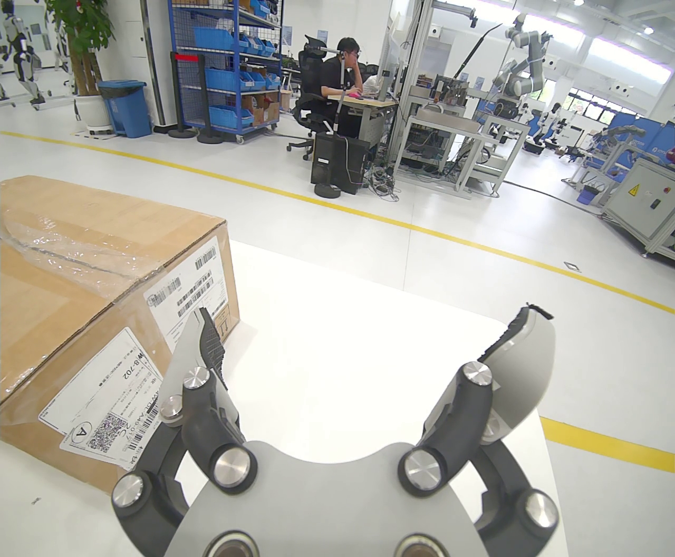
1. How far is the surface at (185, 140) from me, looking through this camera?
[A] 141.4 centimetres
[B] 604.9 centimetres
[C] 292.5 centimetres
[C]
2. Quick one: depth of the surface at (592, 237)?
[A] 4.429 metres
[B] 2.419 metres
[B]
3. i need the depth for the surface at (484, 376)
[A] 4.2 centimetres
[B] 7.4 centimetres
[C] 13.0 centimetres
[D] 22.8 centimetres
[B]
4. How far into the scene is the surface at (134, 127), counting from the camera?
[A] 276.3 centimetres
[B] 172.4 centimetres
[A]
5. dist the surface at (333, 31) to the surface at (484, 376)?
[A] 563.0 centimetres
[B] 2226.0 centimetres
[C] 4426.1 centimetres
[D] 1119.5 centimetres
[A]
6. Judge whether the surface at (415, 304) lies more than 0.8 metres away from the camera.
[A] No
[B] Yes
[A]
